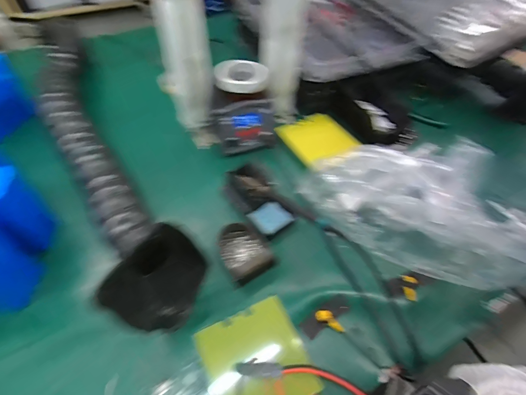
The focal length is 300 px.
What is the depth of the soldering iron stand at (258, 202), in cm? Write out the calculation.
Edges: (231, 170), (278, 233)
True size ≈ 14.6 cm
Size in the image = √((278 − 231)² + (233 − 170)²) = 79 px
Distance = focal length × true size ÷ size in the image = 300 × 14.6 ÷ 79 = 55.4 cm
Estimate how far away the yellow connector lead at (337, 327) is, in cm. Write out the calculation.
Edges: (317, 310), (407, 381)
True size ≈ 16.5 cm
Size in the image = √((407 − 317)² + (381 − 310)²) = 115 px
Distance = focal length × true size ÷ size in the image = 300 × 16.5 ÷ 115 = 43.0 cm
